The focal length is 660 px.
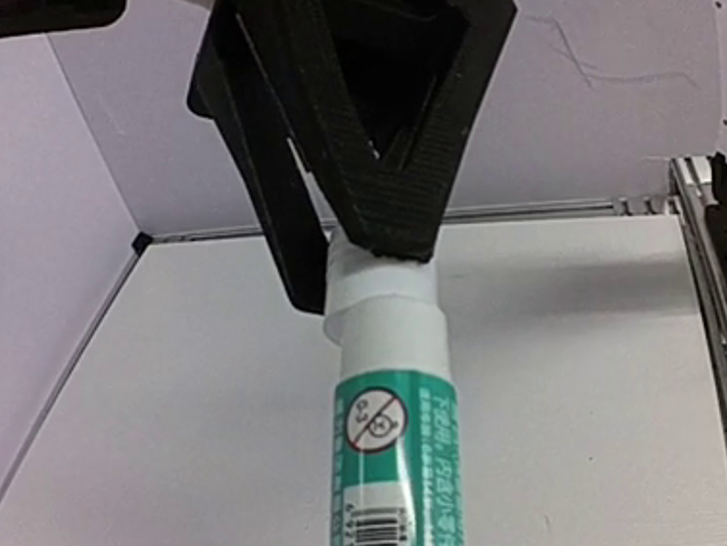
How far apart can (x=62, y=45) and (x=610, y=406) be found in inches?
30.01

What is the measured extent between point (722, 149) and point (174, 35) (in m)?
0.607

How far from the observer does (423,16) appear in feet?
0.469

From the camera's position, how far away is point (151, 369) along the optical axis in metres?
0.714

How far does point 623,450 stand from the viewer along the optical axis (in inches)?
19.52

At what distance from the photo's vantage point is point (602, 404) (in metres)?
0.535

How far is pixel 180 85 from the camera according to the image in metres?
0.776

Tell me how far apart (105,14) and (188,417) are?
0.554 m

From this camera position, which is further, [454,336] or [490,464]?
[454,336]

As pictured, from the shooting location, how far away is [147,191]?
2.967 feet

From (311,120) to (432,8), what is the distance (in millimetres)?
48

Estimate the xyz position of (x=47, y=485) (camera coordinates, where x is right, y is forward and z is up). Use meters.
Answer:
(-0.336, 0.615, -0.221)

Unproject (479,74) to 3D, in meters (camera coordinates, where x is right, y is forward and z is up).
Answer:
(0.025, 0.137, 0.043)

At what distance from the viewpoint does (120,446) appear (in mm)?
636

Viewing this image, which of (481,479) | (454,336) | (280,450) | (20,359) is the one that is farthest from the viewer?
(20,359)

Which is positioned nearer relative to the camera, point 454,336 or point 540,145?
point 454,336

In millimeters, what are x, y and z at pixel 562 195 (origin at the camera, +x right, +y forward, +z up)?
(247, 788, 96)

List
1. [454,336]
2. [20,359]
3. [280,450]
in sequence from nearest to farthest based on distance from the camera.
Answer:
[280,450] < [454,336] < [20,359]

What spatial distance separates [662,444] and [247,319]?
1.506 feet

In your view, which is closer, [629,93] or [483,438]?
[483,438]

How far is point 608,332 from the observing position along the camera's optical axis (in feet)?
1.945

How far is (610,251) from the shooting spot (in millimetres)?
676
